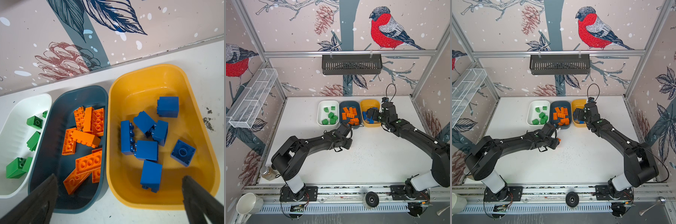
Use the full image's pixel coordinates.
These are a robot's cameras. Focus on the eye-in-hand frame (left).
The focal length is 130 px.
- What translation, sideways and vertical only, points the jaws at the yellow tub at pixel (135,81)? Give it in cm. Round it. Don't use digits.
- four centimetres right; one centimetre up
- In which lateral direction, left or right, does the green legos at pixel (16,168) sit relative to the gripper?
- left
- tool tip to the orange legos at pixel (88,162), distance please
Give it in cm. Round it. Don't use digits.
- twenty centimetres
